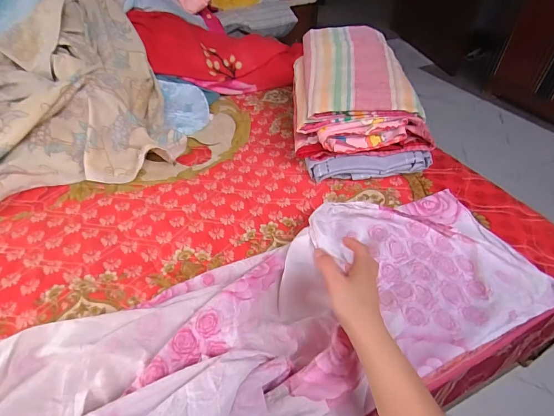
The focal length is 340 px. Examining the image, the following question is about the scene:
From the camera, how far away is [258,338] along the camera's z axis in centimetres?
49.3

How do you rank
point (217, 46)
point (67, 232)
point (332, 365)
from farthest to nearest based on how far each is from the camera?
point (217, 46) > point (67, 232) > point (332, 365)

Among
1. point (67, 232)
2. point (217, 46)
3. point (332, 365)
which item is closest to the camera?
point (332, 365)

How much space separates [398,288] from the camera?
57.3 centimetres

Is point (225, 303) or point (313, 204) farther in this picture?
point (313, 204)

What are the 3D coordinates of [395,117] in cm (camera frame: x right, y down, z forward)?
(26.4, -20.0, 75.4)

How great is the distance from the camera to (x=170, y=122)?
3.285 ft

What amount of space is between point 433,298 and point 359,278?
24.1 centimetres

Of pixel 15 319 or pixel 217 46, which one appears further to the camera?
pixel 217 46

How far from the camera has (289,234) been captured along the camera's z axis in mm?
698

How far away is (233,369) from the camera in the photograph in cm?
41.0

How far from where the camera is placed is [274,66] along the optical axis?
53.78 inches

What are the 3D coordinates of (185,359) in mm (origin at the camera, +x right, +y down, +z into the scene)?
(-127, 210, 470)

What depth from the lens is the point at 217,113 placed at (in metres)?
1.112

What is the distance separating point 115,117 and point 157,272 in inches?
18.62

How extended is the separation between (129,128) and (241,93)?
0.475 meters

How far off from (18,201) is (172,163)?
1.169ft

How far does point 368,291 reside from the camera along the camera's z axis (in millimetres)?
392

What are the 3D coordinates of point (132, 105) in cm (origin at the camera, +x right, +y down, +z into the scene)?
(-40.5, -28.7, 95.3)

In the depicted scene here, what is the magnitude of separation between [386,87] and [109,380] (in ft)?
2.487

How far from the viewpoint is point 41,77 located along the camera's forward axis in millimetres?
843

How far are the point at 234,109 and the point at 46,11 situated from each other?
0.559 metres

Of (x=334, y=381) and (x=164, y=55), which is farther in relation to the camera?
(x=164, y=55)
